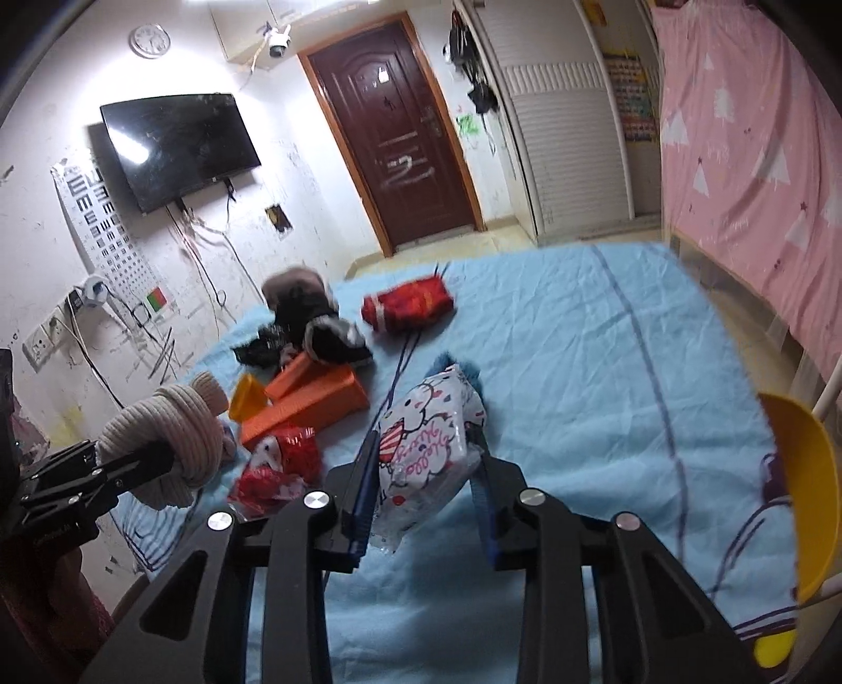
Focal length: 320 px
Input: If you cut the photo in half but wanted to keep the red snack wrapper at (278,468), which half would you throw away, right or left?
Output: right
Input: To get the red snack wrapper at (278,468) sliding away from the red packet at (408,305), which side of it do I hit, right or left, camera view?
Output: right
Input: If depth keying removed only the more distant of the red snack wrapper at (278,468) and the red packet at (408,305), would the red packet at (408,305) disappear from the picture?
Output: yes
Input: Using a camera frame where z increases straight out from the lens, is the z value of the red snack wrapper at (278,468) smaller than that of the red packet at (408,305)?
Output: yes
